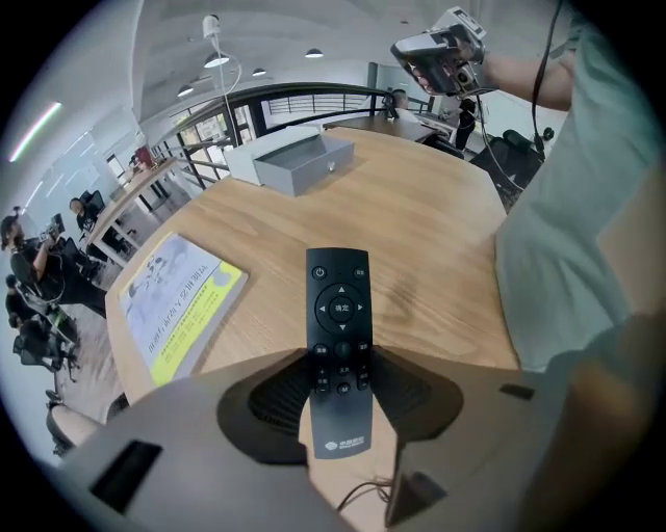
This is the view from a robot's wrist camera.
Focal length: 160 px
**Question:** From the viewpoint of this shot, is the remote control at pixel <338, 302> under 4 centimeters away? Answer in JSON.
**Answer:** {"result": false}

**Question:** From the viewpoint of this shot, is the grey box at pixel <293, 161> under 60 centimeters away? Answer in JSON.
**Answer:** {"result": true}

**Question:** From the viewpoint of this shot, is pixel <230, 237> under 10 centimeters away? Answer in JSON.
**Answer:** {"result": false}

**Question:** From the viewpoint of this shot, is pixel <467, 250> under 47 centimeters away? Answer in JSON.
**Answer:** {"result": true}

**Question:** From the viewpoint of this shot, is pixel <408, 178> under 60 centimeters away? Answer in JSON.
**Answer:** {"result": true}

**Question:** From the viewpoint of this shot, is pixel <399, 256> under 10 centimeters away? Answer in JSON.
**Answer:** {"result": false}

